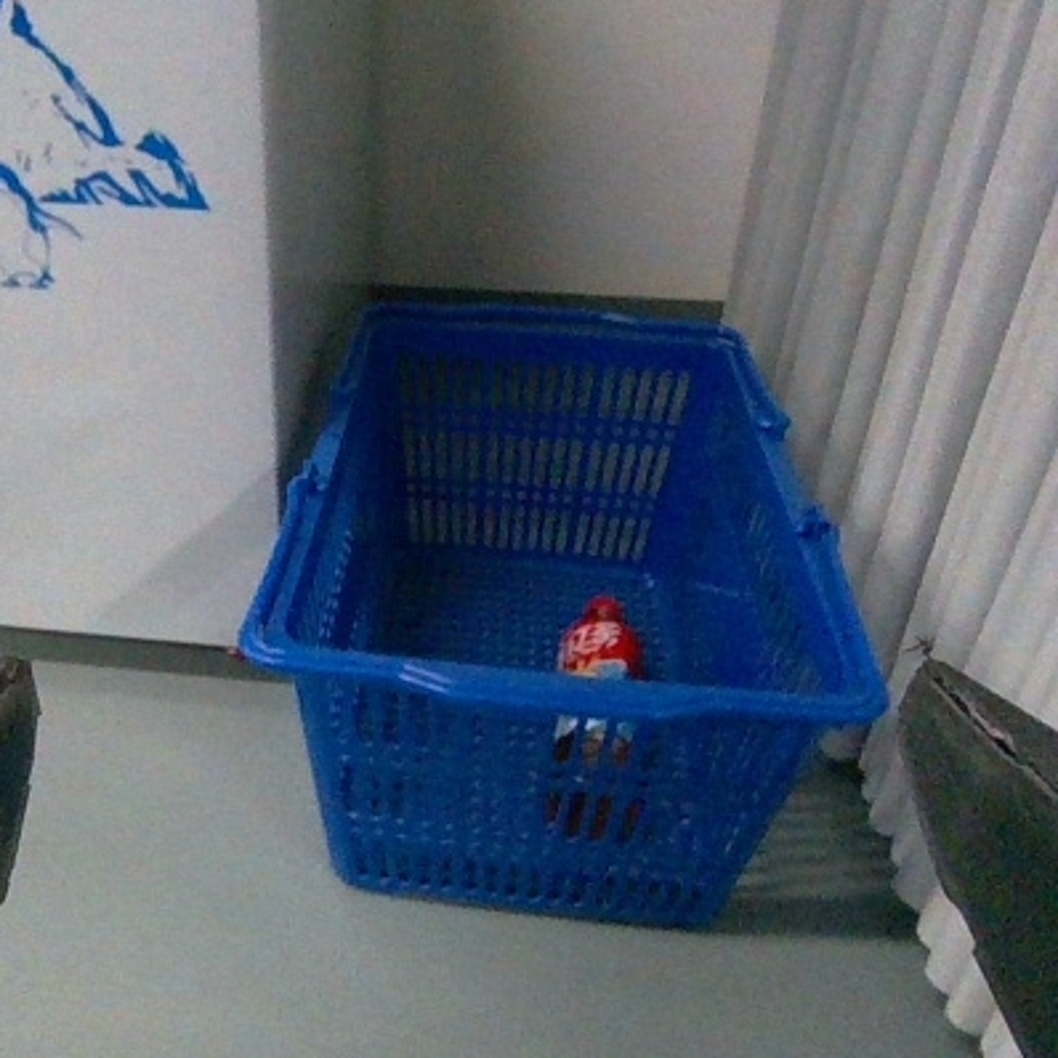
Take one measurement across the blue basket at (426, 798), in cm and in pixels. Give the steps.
Actual span ≈ 33.0 cm
Opposite edges: (263, 574), (870, 647)
Apparent span = sqrt((870 - 263)^2 + (647 - 574)^2) = 611 px
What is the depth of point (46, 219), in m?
0.658
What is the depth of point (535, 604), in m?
0.941
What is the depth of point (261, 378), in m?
0.712
